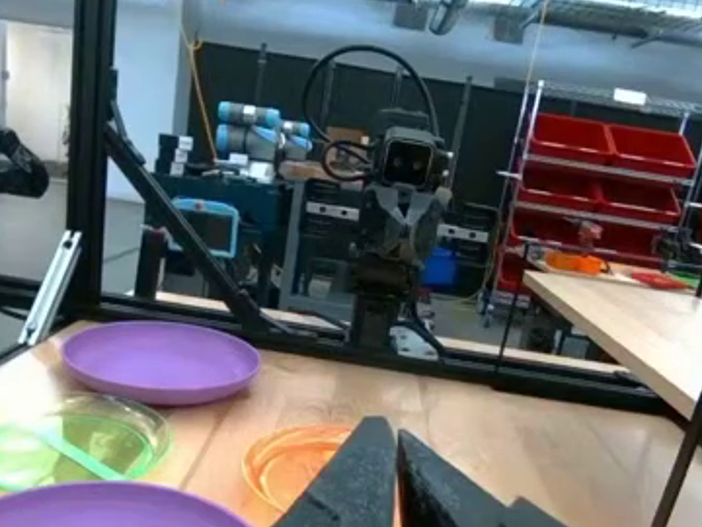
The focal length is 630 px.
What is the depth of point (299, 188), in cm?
274.0
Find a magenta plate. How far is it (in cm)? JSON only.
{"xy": [156, 364], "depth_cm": 64.7}
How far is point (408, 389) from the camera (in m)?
0.697
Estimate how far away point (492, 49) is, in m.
4.356
